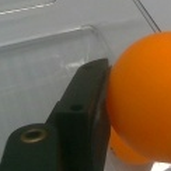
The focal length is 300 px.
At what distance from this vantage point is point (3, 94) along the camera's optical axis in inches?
9.57

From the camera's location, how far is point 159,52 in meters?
0.071

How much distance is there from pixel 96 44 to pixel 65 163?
0.680ft

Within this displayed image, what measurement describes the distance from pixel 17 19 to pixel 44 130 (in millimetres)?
220

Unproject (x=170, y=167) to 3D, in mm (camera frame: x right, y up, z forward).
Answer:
(60, -58, 210)

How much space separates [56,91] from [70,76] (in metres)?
0.018

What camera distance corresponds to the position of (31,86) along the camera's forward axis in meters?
0.248

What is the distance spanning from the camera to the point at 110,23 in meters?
0.289

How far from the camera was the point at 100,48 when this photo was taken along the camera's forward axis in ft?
0.890

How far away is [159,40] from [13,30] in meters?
0.216

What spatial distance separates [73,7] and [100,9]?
0.085 feet

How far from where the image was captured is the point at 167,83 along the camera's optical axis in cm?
6.8

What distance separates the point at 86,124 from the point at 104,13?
0.786ft

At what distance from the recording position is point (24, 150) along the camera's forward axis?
66mm

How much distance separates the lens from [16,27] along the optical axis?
27.4 centimetres

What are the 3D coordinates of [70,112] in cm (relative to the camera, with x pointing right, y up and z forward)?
(-0.3, -0.6, 7.2)

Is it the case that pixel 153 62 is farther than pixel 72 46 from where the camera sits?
No

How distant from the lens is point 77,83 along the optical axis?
86 mm

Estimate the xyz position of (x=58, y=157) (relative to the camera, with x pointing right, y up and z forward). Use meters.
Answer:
(-0.005, -0.014, 0.064)
